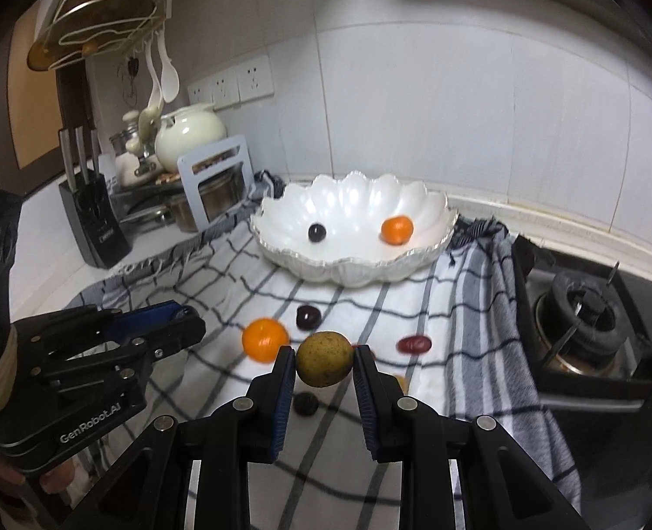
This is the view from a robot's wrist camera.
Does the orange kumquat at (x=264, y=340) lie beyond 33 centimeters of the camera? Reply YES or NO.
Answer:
NO.
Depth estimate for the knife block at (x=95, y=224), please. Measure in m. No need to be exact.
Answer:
About 0.42 meters.
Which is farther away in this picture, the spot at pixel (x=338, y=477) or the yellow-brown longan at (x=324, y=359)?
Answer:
The spot at pixel (x=338, y=477).
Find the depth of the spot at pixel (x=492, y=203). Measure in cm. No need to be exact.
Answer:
About 41 centimeters.
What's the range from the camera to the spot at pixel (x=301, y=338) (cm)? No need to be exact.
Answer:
About 27 centimeters.
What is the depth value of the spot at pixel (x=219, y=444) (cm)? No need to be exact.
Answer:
About 5 centimeters.
